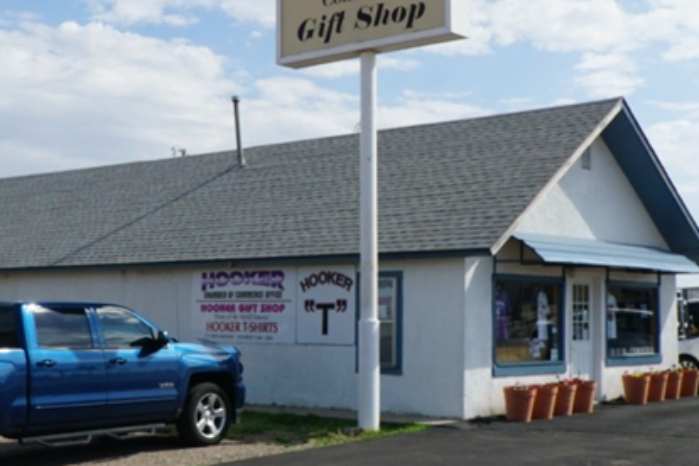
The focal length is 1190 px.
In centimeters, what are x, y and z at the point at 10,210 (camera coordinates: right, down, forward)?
(-842, -57, 2959)

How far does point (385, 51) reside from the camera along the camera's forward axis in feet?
55.9

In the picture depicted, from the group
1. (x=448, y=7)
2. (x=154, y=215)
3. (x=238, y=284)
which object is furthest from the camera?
(x=154, y=215)

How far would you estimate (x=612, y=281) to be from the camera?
855 inches

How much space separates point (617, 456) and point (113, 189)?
16870mm

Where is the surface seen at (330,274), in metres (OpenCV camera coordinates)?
(-0.31, 0.66, 19.21)

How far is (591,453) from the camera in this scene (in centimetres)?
1388

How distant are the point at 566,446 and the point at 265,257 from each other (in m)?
6.81

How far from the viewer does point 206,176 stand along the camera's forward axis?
25.9 meters

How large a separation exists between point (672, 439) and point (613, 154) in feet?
26.6

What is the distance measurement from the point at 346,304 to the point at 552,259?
330 centimetres

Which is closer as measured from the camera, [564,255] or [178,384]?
[178,384]

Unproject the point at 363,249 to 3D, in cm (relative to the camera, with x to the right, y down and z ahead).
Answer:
(20, 22, 1649)

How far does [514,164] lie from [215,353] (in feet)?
22.3

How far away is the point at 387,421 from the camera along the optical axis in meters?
17.4

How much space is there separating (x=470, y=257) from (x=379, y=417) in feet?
8.97

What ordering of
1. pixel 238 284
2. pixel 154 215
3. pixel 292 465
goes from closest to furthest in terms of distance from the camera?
pixel 292 465 < pixel 238 284 < pixel 154 215

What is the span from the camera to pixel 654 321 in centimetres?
2306

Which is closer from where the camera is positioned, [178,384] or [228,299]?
[178,384]

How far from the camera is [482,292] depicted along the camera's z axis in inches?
704

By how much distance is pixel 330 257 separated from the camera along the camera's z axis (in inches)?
741

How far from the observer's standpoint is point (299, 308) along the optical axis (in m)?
19.6
